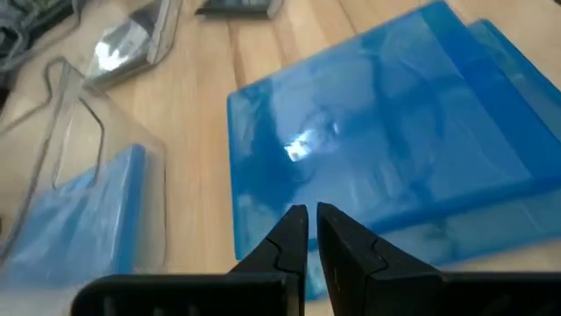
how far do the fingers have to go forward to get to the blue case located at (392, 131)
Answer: 5.8 cm
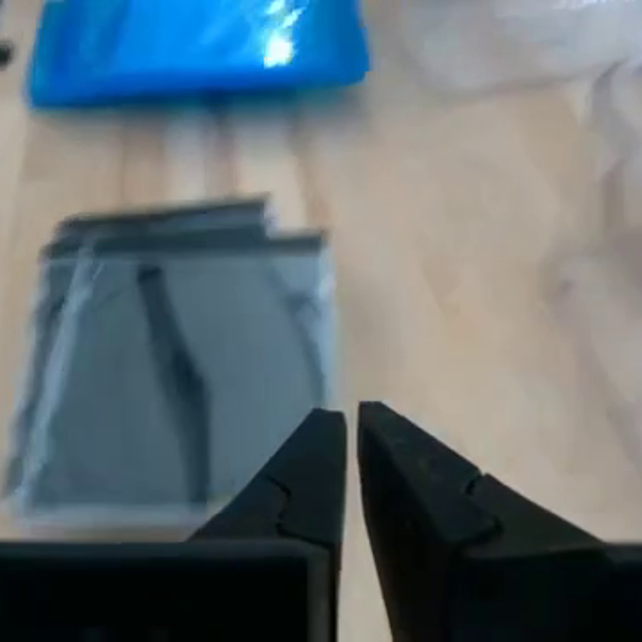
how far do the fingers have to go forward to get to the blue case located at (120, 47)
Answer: 35.2 cm
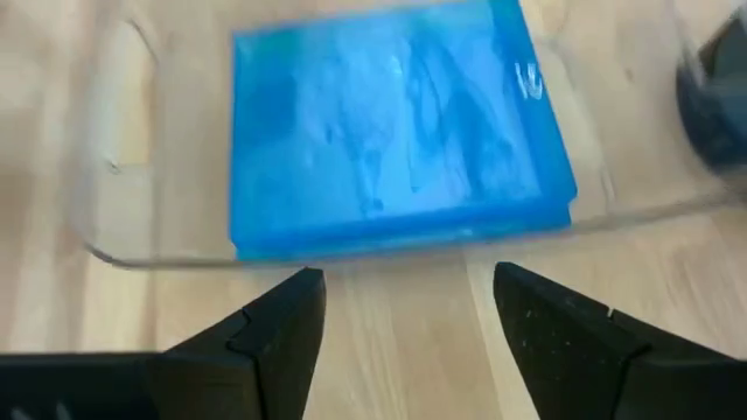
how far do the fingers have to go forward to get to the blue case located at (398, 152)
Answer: 9.4 cm
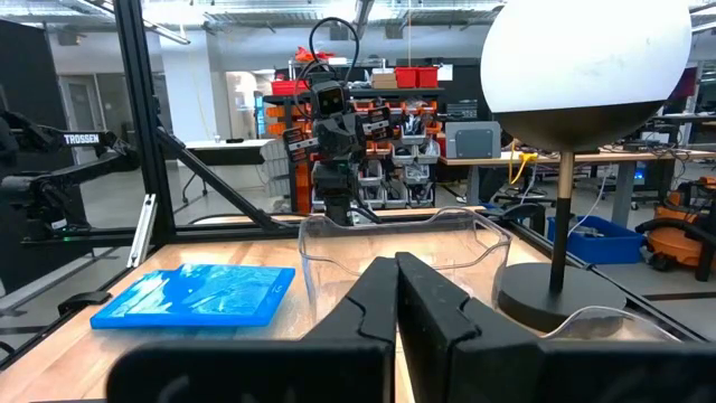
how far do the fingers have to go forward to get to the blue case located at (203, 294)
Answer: 29.2 cm
